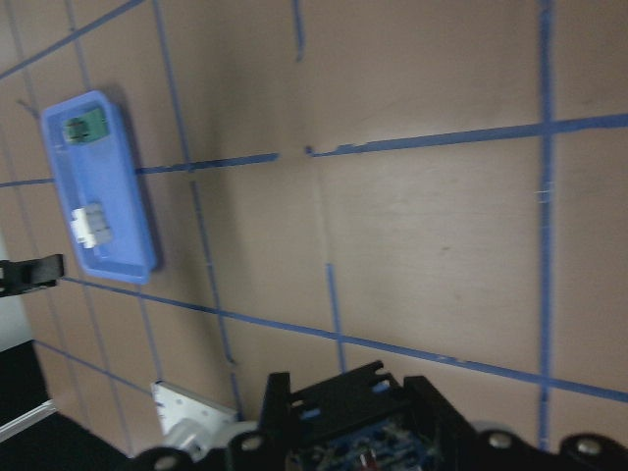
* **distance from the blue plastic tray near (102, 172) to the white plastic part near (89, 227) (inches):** 4.4
